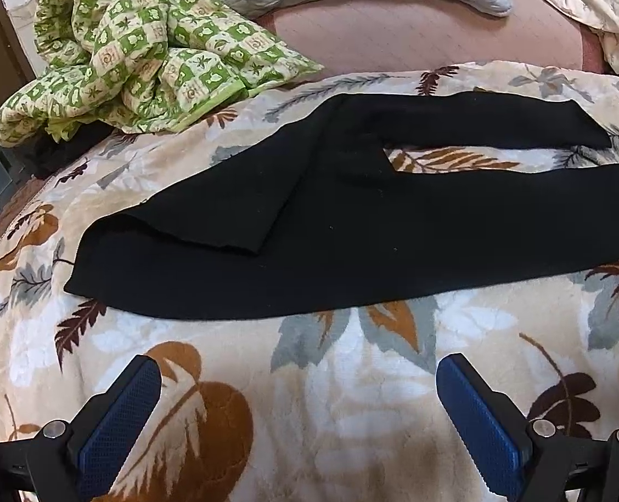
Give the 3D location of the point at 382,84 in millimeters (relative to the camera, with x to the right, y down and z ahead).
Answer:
(115, -260, 478)

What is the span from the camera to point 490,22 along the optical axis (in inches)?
18.06

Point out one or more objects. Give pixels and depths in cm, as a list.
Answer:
- green checked cloth (140, 45): 42.7 cm
- leaf-patterned blanket (321, 434): 17.0 cm

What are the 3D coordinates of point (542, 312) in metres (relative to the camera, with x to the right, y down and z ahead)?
(0.156, 0.040, 0.185)

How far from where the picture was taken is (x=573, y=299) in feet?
0.601

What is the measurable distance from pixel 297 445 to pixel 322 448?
0.048 ft

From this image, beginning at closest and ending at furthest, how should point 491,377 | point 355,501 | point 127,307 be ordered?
point 355,501
point 491,377
point 127,307

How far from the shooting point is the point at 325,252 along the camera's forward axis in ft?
0.804

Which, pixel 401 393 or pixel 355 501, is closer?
pixel 355 501

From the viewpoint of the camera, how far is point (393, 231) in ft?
0.807

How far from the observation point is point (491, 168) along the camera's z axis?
293mm

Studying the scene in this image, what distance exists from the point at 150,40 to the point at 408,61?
457mm

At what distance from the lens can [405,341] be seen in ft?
0.649

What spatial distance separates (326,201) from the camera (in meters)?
0.274

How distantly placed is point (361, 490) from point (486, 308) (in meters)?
0.136

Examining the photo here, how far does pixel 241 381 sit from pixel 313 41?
599 millimetres

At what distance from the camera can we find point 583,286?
187 millimetres

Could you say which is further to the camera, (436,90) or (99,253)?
(436,90)
